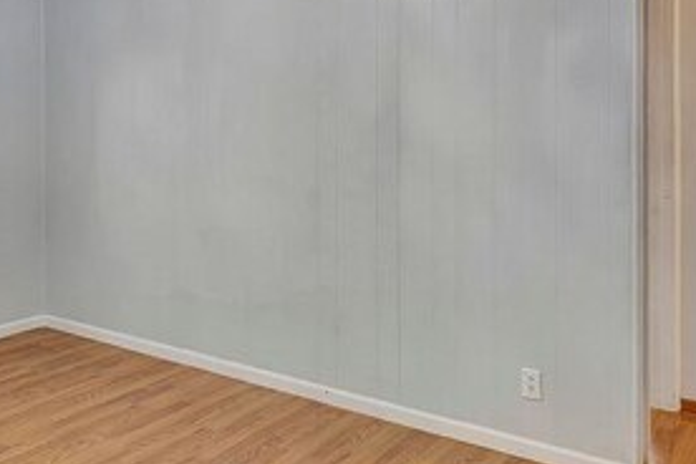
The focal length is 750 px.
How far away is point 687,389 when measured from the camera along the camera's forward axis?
4.16 m

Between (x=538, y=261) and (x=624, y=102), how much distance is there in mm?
697

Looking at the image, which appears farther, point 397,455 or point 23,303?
point 23,303

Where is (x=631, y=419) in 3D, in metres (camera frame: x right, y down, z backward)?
(0.98, 0.66, -3.20)

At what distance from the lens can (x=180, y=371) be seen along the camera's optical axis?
4.13 metres

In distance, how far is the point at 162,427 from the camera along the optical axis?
341cm

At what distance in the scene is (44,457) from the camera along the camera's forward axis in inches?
119

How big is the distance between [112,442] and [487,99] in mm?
2143

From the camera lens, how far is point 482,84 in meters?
3.28

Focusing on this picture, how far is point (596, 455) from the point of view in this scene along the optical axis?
130 inches

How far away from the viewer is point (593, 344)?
3.23 m

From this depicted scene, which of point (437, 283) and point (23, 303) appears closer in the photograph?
point (437, 283)

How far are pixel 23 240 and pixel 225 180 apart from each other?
1.53 metres

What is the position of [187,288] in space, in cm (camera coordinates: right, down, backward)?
(-90, 32, -418)

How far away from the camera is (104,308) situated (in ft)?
14.8

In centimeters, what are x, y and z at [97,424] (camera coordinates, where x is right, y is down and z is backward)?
(-114, 87, -337)

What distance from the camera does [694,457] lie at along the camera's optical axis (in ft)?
11.9

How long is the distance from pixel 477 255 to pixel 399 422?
0.86 metres

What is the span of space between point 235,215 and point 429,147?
3.68ft

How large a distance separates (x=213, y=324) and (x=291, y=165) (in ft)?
3.33

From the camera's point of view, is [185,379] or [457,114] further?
[185,379]
